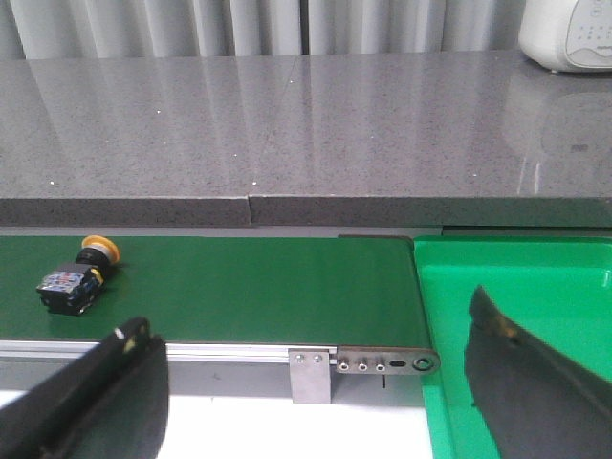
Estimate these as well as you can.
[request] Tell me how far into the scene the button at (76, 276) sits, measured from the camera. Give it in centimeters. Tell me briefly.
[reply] Maybe 42.4 cm.
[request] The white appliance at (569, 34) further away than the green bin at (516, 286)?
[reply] yes
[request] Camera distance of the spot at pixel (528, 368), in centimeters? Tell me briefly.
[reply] 8.6 cm or so.
